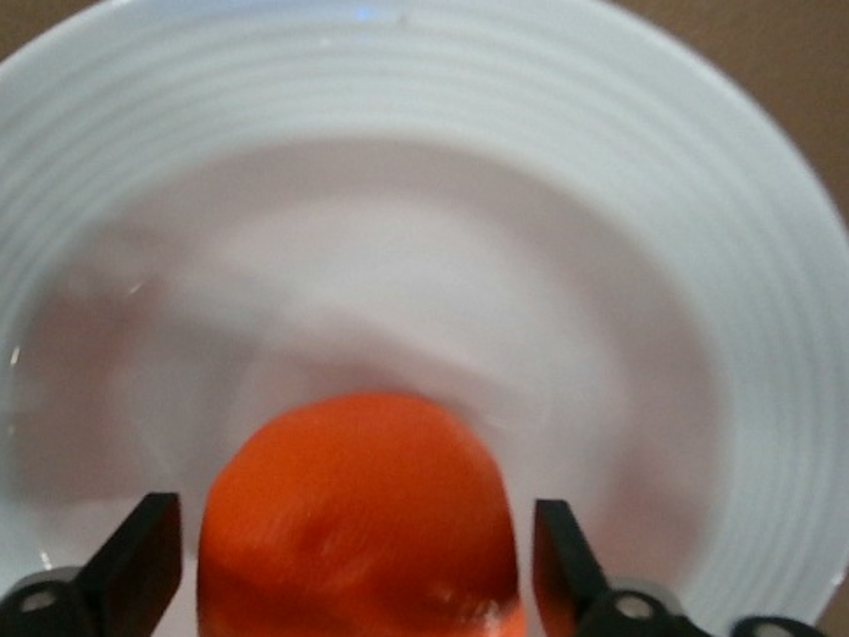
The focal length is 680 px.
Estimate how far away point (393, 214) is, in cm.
14.3
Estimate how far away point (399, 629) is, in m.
0.12
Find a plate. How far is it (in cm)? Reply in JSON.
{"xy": [276, 181], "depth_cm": 13.9}
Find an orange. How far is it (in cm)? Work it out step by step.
Location: (356, 576)
Edge pixels: (200, 546), (514, 546)
Size in the image = 514 - 200 = 314 px
Physical size ≈ 5.9 cm
Distance from the camera = focal length × physical size / size in the image = 680 × 5.9 / 314 = 12.8 cm
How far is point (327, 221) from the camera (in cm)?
14.4
